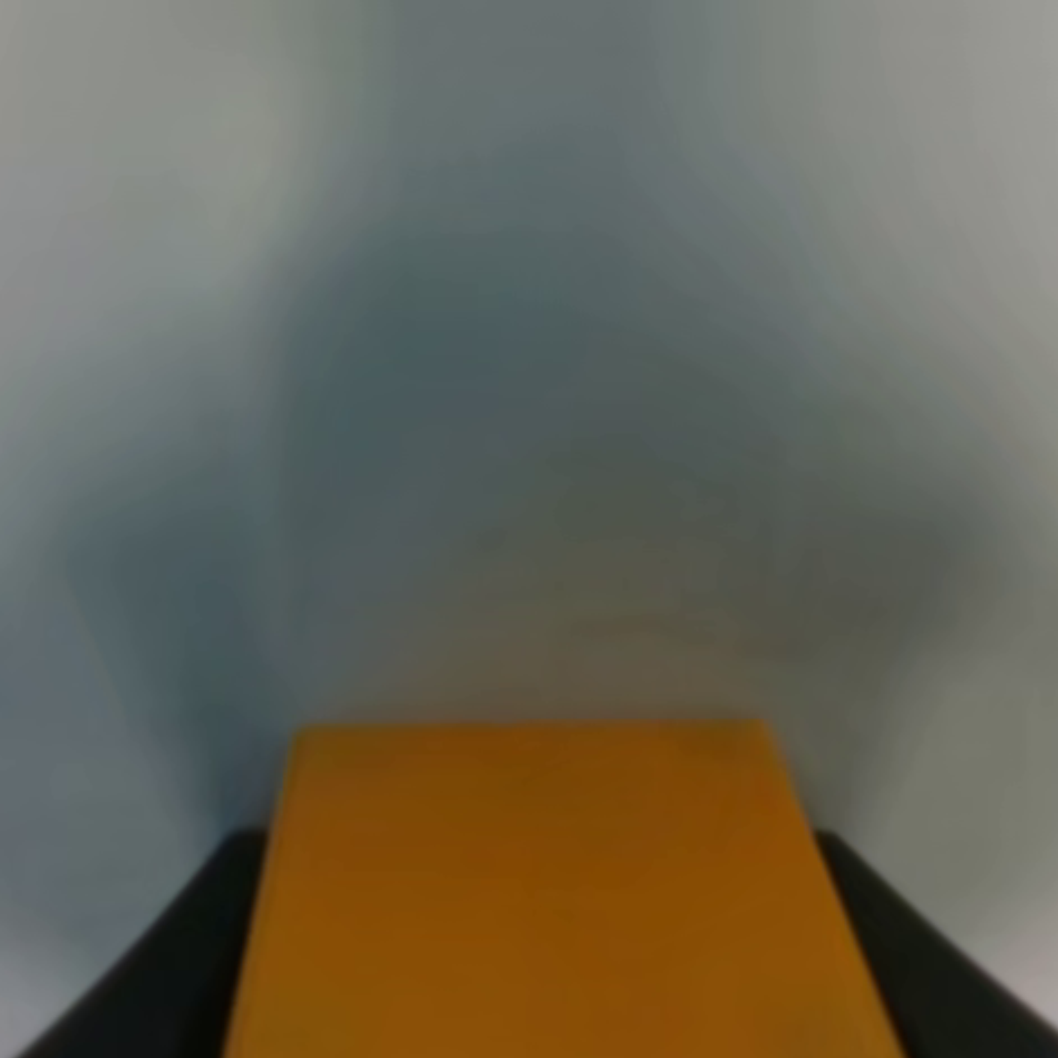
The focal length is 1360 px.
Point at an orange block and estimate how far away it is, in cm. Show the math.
Position in the image: (555, 899)
Opposite edges: (259, 899), (836, 899)
Apparent span = 836 - 259 = 577 px
Actual span ≈ 3.9 cm
Depth = focal length × actual span / apparent span = 1360 × 3.9 / 577 = 9.2 cm
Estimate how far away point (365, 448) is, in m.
0.103
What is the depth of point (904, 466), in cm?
10.6
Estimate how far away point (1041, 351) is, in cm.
10.4
